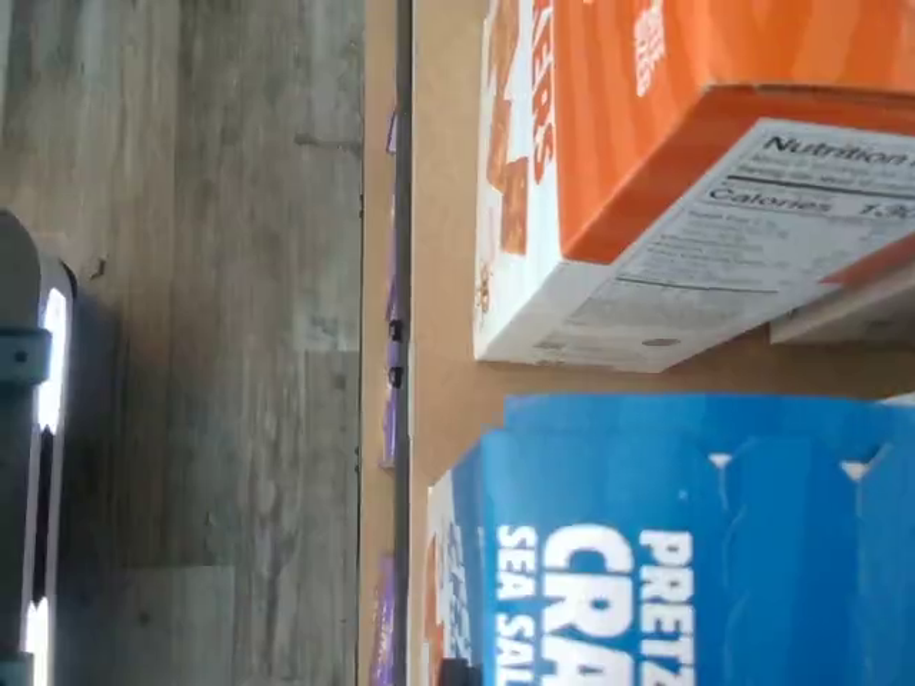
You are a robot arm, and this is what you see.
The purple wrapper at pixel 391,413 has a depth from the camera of 79.4 centimeters.
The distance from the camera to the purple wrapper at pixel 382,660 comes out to 77.2 centimeters.
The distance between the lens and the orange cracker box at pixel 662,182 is 15.1 centimeters.
